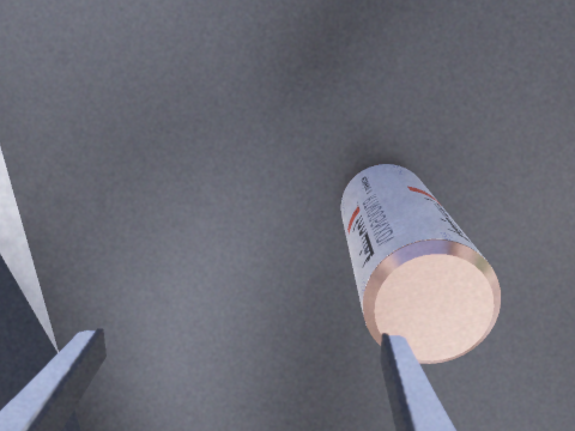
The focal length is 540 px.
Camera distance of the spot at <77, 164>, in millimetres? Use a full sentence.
Relative to the camera, the spot at <77, 164> sits at a depth of 329 mm.

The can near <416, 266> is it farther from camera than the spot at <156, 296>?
no

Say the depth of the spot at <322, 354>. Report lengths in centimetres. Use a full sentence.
The camera is separated from the spot at <322, 354> by 36.6 cm.

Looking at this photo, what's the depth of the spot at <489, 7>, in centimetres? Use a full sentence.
The spot at <489, 7> sits 29.4 cm from the camera.

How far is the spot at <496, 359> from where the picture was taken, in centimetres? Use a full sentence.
From where the picture was taken, the spot at <496, 359> is about 36.4 cm away.

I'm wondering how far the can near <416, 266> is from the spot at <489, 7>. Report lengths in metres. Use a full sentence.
Measured in 3D, the distance from the spot at <489, 7> to the can near <416, 266> is 0.176 m.

